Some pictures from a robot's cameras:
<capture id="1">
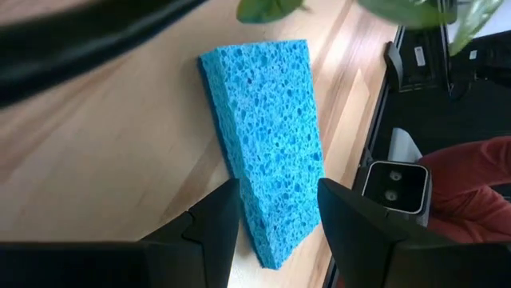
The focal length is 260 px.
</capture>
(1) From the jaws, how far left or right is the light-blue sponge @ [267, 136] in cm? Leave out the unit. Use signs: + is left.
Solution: +0.5
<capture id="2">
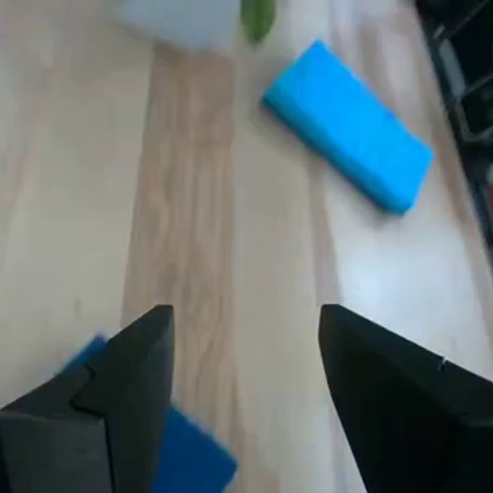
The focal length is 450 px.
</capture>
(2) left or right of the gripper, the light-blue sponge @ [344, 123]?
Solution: right
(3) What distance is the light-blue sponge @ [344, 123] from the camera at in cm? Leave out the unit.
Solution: 24.6
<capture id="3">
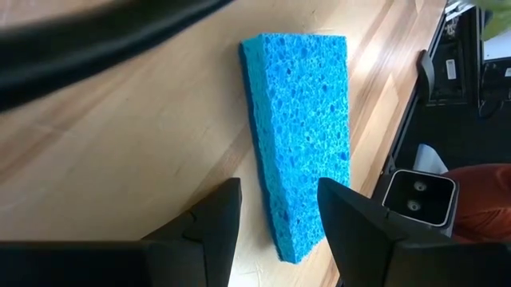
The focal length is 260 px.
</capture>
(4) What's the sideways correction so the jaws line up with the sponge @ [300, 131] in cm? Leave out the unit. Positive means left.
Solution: -0.9
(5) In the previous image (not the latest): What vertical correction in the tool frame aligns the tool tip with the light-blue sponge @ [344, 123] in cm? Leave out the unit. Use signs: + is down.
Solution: -3.8
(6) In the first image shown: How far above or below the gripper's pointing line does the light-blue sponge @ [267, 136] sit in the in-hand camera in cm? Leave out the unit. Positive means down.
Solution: -2.0
